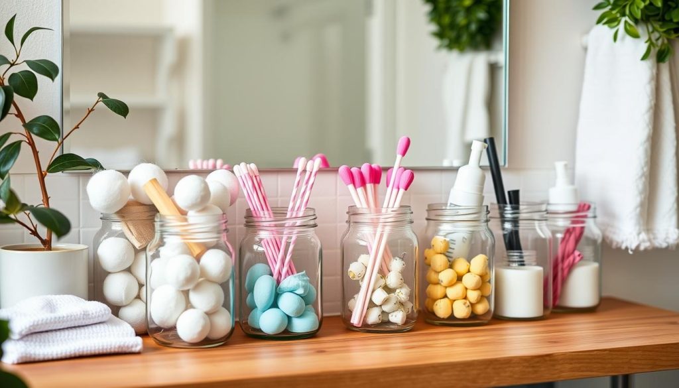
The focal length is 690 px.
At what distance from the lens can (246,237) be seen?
103 centimetres

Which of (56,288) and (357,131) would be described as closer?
(56,288)

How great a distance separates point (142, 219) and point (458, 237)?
1.62 ft

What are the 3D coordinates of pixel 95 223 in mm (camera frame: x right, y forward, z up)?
(-393, 1105, -48)

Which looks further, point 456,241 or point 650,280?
point 650,280

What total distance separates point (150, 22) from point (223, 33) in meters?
0.12

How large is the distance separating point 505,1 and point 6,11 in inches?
34.0

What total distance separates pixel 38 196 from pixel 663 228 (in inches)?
43.2

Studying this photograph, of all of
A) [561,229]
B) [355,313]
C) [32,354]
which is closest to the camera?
[32,354]

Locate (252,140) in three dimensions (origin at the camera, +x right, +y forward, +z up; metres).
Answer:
(-0.15, 1.18, 0.09)

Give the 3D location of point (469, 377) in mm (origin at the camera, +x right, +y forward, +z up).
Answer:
(164, 870, -232)

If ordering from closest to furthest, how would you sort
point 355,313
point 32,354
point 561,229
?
point 32,354
point 355,313
point 561,229

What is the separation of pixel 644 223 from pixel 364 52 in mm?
603

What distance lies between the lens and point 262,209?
1030 mm

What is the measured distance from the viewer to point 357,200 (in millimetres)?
1074

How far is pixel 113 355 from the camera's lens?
0.89 metres

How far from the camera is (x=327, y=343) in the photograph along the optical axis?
97cm

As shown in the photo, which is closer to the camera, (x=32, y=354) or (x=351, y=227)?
(x=32, y=354)

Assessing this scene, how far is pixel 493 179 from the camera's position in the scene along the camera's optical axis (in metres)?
1.20

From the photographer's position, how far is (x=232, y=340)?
99 centimetres

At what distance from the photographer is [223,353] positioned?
91cm

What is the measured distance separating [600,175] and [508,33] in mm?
317

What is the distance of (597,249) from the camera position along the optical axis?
1.25m
